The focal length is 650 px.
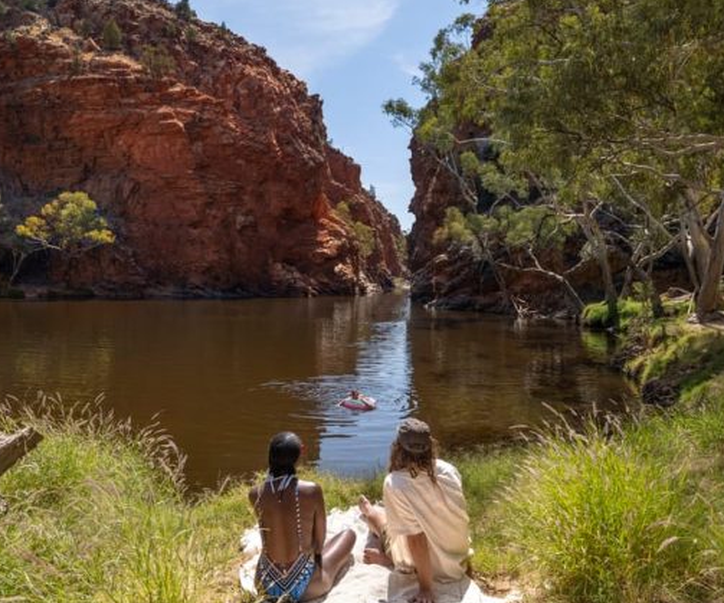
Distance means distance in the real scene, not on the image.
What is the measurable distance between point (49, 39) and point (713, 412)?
68.8 m

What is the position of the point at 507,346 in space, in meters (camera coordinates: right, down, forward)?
(5.72, 1.75, 25.84)

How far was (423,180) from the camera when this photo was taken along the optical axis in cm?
7380

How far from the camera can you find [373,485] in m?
7.84

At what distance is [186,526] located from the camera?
4260 millimetres

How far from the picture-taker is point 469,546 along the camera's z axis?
5.11 metres

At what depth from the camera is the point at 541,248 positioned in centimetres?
4226

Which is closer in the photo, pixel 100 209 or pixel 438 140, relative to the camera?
pixel 438 140

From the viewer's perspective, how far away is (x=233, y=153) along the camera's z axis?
211 feet

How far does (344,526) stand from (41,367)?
48.8ft

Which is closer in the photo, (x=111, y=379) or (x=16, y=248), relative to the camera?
(x=111, y=379)

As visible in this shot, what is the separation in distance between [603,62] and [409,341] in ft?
59.3

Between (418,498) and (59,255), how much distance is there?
61301mm

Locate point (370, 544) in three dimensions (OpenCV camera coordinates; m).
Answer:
(0.07, 1.93, 5.21)

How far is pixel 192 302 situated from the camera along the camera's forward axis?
173 ft

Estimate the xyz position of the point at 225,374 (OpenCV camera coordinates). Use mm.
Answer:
(-3793, 2031, 17916)

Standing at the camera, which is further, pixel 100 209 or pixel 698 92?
pixel 100 209

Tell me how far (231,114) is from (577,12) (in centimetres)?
5770

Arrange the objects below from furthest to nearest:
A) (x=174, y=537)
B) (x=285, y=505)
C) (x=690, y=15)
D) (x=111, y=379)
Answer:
(x=111, y=379)
(x=690, y=15)
(x=285, y=505)
(x=174, y=537)

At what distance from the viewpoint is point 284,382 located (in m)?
17.3

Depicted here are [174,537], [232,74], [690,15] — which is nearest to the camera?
[174,537]

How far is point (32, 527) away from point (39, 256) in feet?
204

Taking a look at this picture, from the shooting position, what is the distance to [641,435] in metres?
6.31
